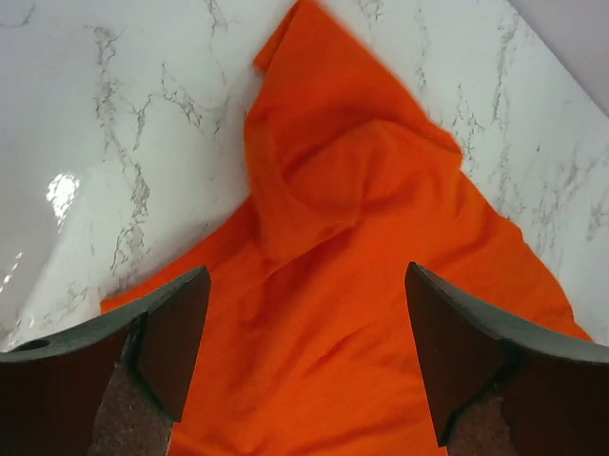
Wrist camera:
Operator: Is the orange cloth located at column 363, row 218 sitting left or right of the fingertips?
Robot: Right.
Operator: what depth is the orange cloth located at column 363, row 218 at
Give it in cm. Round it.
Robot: 30 centimetres.
